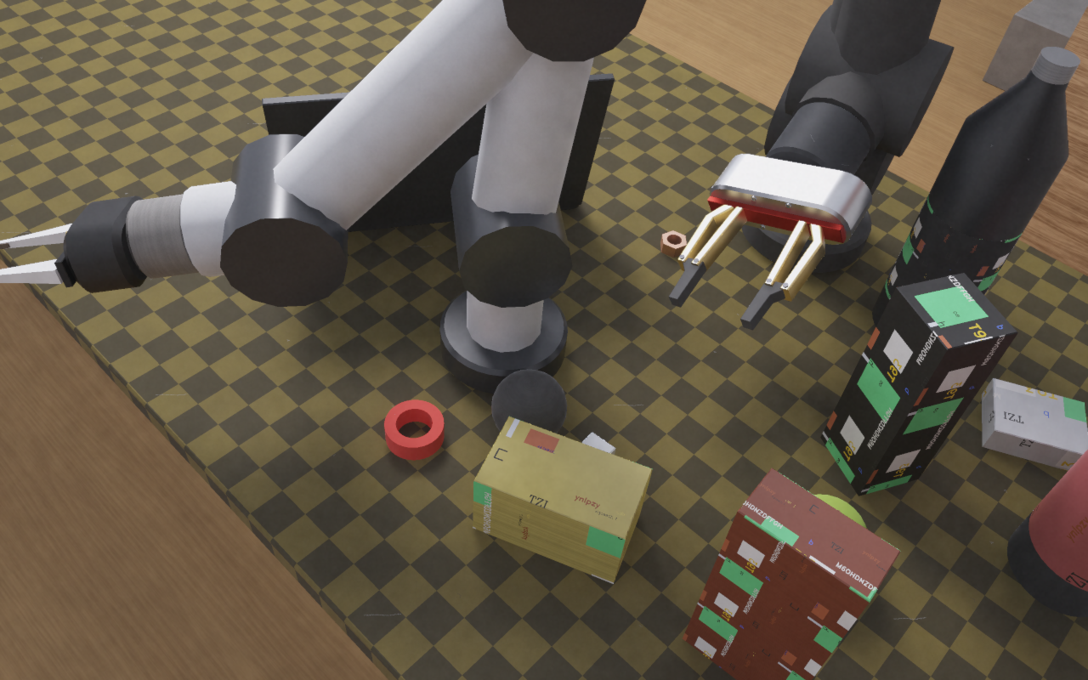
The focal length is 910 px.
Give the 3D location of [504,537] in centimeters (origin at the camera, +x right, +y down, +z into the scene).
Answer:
(-3.2, 16.2, 74.4)

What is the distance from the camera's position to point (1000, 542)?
2.559ft

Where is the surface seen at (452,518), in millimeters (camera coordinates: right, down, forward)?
(-76, 149, 759)

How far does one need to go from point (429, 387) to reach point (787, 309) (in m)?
0.38

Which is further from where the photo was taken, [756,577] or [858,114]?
[858,114]

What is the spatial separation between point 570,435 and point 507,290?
154mm

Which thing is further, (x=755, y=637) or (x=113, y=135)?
(x=113, y=135)

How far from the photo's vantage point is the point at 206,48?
1.20 m

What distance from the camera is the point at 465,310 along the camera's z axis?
0.87 m

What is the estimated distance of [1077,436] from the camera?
82.9 centimetres

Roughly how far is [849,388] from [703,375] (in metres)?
0.15

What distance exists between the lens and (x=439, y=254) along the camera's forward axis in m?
0.97

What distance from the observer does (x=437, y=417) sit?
803 millimetres

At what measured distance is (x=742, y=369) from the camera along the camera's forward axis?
2.925 feet

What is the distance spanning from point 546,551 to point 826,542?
25.3 centimetres

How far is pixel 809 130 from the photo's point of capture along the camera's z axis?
0.80 meters

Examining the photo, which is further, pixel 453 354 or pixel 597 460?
pixel 453 354
